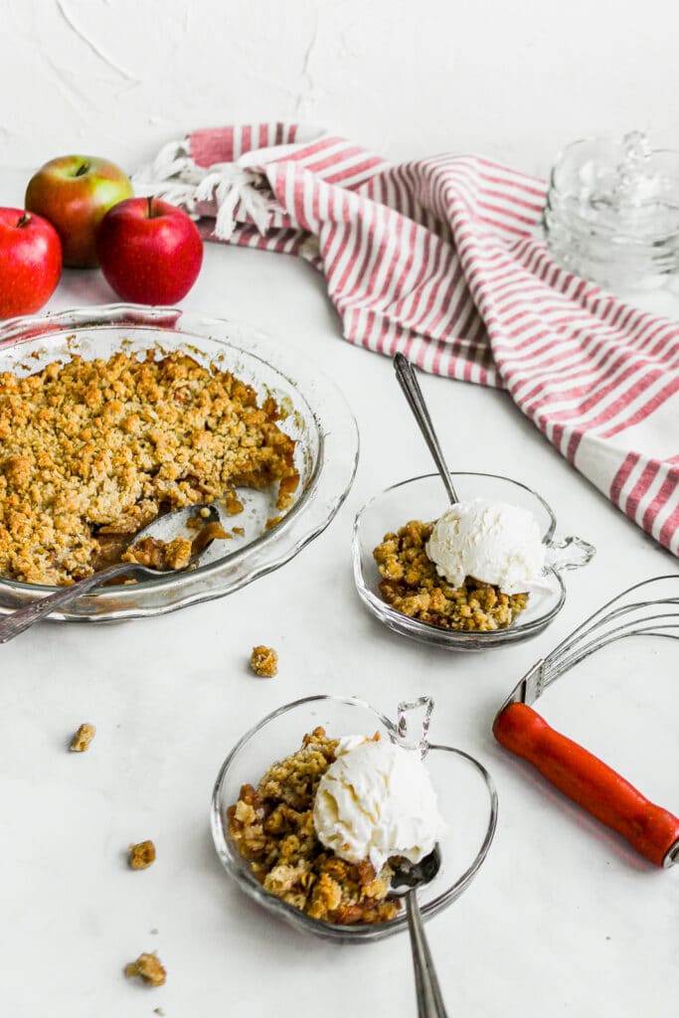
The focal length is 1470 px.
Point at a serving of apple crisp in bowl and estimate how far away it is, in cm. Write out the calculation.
Position in the image: (348, 814)
Edge pixels: (212, 814), (495, 814)
Size in the image = 495 - 212 = 283 px
Physical size ≈ 12.0 cm
Depth = focal length * physical size / size in the image = 1470 * 12.0 / 283 = 62.3 cm
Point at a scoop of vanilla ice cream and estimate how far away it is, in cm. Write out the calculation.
Position in the image: (377, 804)
Edge pixels: (335, 760), (424, 855)
Size in the image = sqrt((424 - 335)^2 + (855 - 760)^2) = 130 px
Physical size ≈ 5.5 cm
Depth = focal length * physical size / size in the image = 1470 * 5.5 / 130 = 62.2 cm
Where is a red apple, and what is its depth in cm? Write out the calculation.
Position in the image: (77, 202)
Edge pixels: (73, 266), (80, 156)
Size in the image = sqrt((80 - 73)^2 + (266 - 156)^2) = 110 px
Physical size ≈ 7.5 cm
Depth = focal length * physical size / size in the image = 1470 * 7.5 / 110 = 100.2 cm
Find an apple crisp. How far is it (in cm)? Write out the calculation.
Position in the image: (298, 844)
Edge pixels: (265, 772), (351, 922)
Size in the image = sqrt((351 - 265)^2 + (922 - 772)^2) = 173 px
Physical size ≈ 7.2 cm
Depth = focal length * physical size / size in the image = 1470 * 7.2 / 173 = 61.2 cm
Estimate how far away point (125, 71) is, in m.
1.05
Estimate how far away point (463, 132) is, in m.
1.09
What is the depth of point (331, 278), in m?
1.01
